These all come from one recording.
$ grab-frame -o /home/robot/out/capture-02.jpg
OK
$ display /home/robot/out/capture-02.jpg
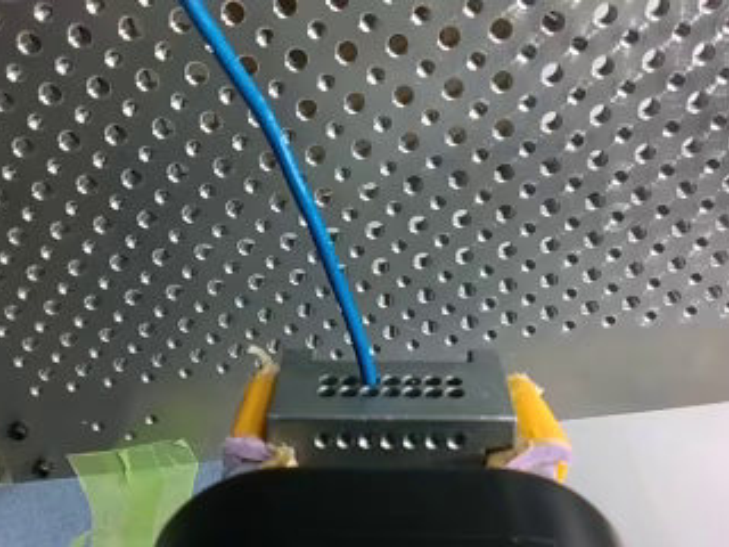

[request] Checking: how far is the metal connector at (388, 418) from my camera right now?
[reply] about 10.9cm
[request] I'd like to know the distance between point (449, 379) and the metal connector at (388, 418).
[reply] about 1.6cm
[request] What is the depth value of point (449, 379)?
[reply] about 11.9cm
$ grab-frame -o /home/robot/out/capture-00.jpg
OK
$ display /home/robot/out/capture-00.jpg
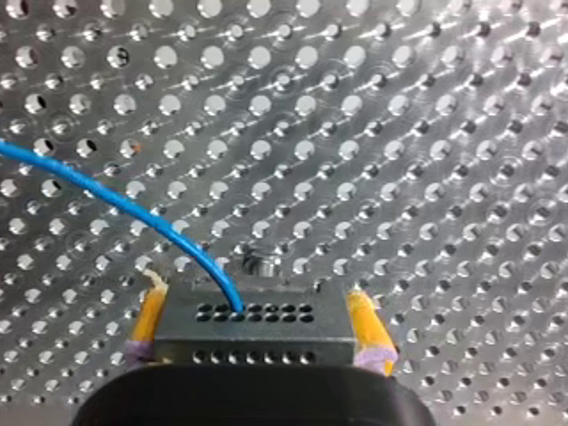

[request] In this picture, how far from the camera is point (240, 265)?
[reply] about 26.6cm
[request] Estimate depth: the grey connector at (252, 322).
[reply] about 12.2cm
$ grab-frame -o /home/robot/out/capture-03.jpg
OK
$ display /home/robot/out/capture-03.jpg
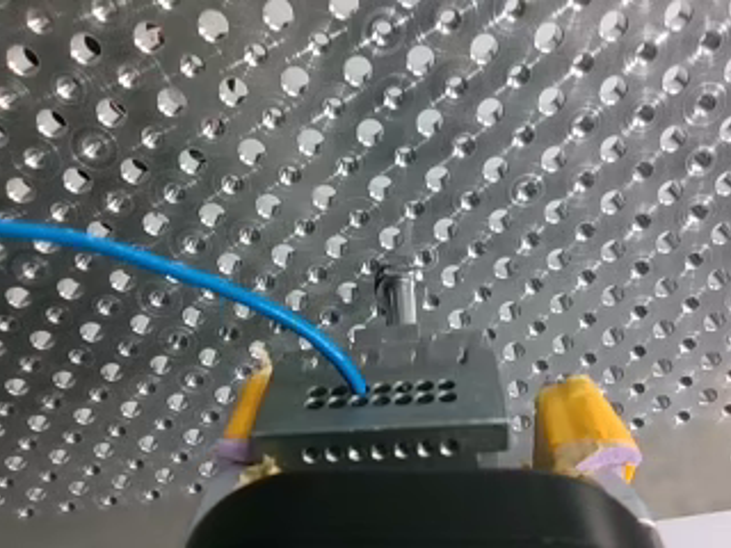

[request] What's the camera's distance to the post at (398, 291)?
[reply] about 24.7cm
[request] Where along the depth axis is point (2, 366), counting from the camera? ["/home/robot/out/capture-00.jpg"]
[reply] about 28.9cm
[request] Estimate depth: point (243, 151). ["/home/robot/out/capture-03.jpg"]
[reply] about 23.3cm
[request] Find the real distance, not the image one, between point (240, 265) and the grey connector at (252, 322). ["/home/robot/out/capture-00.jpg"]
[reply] about 14.4cm
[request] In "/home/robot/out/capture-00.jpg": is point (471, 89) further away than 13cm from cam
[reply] yes
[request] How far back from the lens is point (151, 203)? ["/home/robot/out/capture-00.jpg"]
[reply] about 25.2cm
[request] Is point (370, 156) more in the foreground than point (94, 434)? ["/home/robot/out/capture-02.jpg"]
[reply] yes
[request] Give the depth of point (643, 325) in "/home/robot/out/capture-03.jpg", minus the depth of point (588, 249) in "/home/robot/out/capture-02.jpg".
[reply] -5.7cm
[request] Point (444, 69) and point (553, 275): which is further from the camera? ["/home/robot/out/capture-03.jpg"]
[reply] point (553, 275)
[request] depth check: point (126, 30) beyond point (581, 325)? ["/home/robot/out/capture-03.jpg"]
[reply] no
